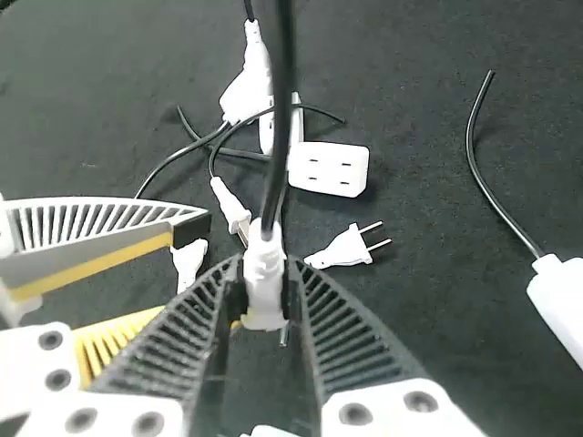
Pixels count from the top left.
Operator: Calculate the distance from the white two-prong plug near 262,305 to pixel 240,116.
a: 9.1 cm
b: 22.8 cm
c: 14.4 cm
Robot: b
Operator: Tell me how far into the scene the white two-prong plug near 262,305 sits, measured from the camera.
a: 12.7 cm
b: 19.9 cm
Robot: a
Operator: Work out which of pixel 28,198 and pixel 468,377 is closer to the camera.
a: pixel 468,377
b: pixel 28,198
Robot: a
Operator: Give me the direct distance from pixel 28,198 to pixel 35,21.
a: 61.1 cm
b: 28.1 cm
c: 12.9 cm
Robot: b
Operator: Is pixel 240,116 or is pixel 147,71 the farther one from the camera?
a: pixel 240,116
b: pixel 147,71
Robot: b
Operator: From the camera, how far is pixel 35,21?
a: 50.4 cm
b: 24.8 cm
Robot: a
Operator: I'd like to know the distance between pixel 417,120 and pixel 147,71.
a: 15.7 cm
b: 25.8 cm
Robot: b
